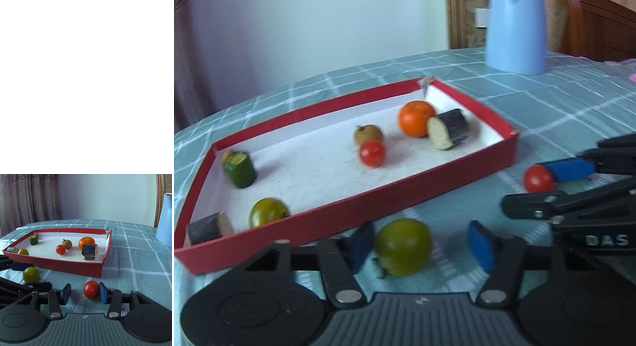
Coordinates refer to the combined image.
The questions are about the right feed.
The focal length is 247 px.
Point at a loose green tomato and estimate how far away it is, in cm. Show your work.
Location: (403, 248)
Opposite edges: (375, 247), (432, 247)
Span in the image = 432 − 375 = 57 px
Real span ≈ 3.2 cm
Distance from the camera = focal length × real span ÷ span in the image = 247 × 3.2 ÷ 57 = 13.9 cm
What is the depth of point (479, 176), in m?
0.204
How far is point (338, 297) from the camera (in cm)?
5.9
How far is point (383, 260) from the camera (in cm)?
12.9
